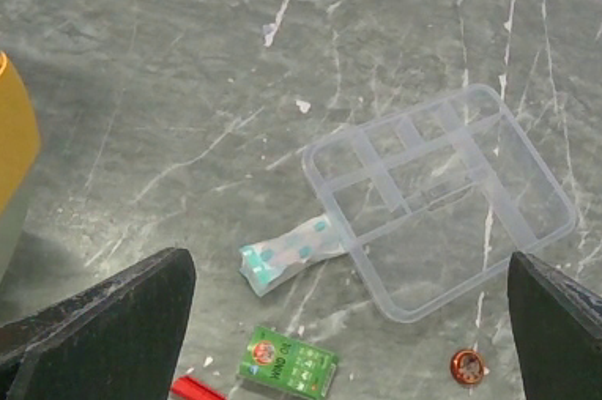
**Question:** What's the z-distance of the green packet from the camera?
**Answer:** 0.408 m

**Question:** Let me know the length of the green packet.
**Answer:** 0.060 m

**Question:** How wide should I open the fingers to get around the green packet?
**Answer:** 0.032 m

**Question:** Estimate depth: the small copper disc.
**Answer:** 0.464 m

